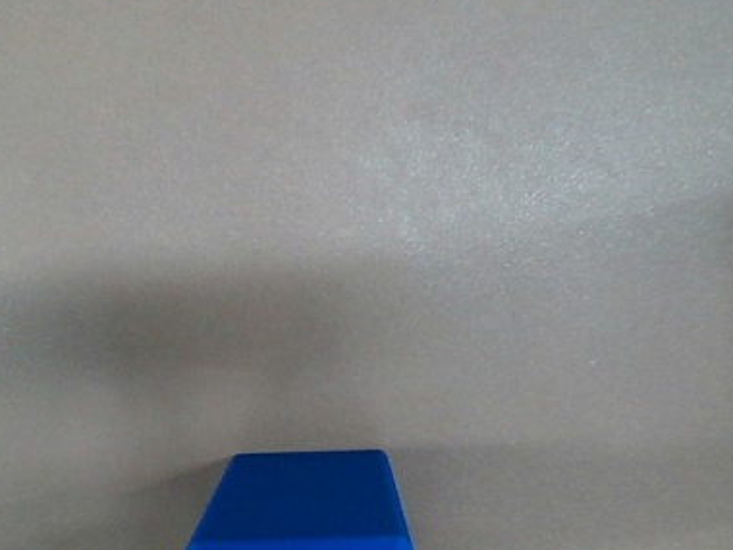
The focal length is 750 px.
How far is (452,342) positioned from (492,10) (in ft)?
0.30

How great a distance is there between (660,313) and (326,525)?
0.384ft

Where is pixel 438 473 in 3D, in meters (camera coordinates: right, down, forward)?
(0.021, 0.058, 0.211)

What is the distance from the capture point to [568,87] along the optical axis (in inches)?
8.26

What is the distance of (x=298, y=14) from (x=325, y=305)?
0.08m

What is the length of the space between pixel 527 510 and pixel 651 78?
12.7 cm

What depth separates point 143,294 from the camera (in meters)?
0.20

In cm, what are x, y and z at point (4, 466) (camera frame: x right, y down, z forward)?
(-10.3, 5.4, 20.5)

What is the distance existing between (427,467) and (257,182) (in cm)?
9.4

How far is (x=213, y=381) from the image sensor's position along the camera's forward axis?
8.16 inches

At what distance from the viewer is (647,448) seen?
0.21 metres

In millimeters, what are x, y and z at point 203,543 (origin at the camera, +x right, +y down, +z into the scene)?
(-33, 55, 147)

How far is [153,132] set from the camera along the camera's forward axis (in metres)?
0.20

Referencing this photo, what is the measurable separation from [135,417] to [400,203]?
96mm

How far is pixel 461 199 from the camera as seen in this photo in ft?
0.69

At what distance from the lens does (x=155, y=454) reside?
207mm

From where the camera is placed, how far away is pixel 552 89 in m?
0.21

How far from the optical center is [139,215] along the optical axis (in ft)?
0.67
